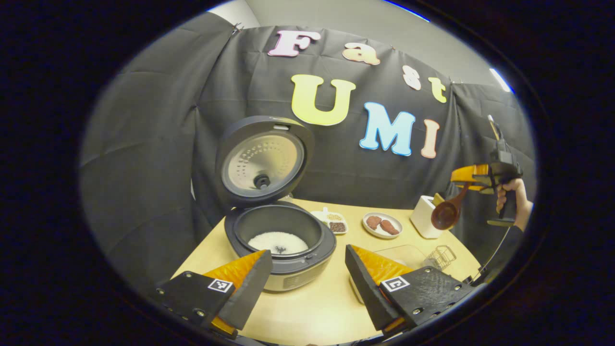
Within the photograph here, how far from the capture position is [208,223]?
37.13 inches

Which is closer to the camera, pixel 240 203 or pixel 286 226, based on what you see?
pixel 240 203

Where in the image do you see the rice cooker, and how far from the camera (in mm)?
(281, 250), 381 mm

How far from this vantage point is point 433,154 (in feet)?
2.876

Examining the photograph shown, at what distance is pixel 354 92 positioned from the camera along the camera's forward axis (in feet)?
2.512

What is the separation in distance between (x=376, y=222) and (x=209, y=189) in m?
1.042

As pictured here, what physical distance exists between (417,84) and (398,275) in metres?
1.317

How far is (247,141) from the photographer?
29.1cm

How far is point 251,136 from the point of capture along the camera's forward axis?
28.2 centimetres

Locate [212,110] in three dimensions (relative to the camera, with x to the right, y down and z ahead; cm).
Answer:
(-59.0, -47.0, 72.2)

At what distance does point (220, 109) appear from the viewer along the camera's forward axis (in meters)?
0.732

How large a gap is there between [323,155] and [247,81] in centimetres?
71.0

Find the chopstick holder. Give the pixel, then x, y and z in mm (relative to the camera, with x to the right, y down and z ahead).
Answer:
[425,216], at (615, 232, 613)

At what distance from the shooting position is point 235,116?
0.764 m

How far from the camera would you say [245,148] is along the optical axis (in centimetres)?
30.9

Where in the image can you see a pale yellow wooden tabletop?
[312,307]

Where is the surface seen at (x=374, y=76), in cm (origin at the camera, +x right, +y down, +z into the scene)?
(42.8, -74.7, 72.4)

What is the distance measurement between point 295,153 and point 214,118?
71.3 cm

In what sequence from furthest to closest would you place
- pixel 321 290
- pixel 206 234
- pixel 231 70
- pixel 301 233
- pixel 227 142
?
pixel 206 234 > pixel 231 70 > pixel 301 233 > pixel 321 290 > pixel 227 142

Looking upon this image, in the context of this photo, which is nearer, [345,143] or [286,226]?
[286,226]
